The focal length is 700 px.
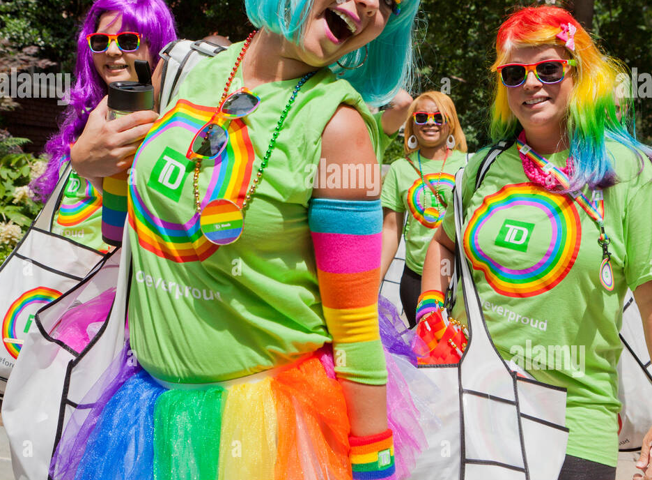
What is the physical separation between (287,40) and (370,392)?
2.47 ft

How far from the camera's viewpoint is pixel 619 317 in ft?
7.40

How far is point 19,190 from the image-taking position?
576 centimetres

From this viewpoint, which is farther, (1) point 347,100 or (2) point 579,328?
(2) point 579,328

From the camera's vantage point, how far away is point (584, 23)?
869 centimetres

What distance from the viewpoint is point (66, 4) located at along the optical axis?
8.94 m

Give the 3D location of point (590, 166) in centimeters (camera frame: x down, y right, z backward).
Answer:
(-24, 86, -225)

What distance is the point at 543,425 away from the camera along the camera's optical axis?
2001 mm

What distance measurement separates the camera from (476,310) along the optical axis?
6.96 feet

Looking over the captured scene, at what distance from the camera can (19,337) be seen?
260 cm

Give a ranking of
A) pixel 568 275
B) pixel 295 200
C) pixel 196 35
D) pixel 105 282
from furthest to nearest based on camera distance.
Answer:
pixel 196 35 → pixel 568 275 → pixel 105 282 → pixel 295 200

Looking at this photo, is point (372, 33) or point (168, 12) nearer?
point (372, 33)

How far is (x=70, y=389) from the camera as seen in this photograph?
1585mm

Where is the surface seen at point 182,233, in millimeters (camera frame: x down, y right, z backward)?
(-14, -292, -1437)

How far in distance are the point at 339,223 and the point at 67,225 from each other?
5.43ft

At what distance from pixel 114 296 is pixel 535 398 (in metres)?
1.20

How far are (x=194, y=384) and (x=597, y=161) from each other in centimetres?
148

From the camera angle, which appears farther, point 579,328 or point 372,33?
point 579,328

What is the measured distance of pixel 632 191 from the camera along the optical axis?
2214mm

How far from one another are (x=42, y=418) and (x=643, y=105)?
12.2 metres

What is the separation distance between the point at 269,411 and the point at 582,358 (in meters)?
1.22

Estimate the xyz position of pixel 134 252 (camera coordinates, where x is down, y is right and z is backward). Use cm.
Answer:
(3, -41, -152)

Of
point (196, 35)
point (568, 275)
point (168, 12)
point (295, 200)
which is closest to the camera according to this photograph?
point (295, 200)
